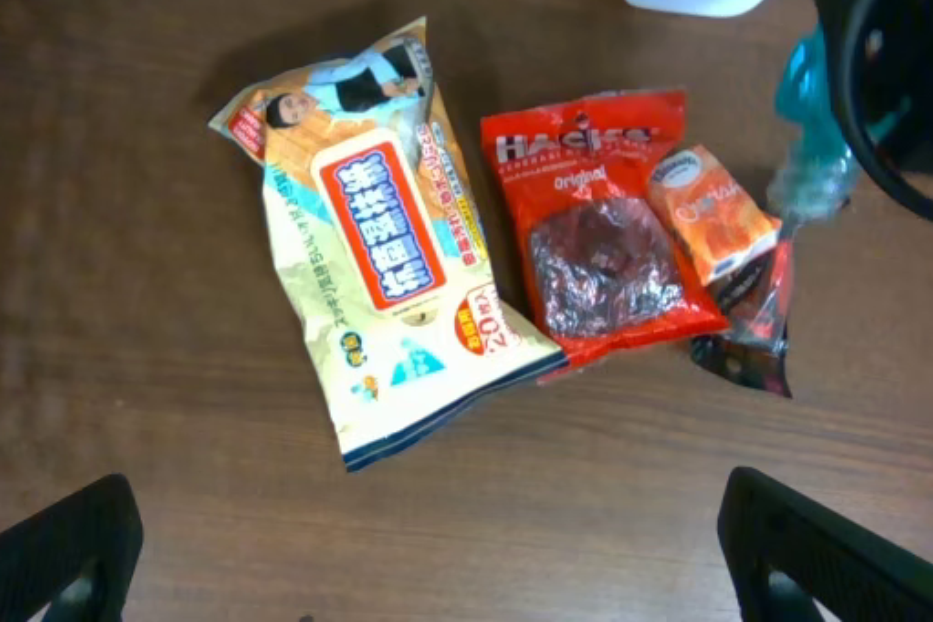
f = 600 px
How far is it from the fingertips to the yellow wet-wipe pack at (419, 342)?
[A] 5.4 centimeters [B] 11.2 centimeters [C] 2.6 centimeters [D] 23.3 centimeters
D
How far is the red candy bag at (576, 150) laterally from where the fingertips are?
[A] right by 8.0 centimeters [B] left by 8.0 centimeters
A
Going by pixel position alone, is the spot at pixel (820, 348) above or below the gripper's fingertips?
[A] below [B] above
B
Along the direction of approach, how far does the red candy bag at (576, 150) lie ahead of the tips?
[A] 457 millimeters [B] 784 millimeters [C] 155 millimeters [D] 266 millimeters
D
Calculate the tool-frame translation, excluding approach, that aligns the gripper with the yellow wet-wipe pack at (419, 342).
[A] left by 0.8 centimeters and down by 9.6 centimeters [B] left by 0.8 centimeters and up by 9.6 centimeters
A
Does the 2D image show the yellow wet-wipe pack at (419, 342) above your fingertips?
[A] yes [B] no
A
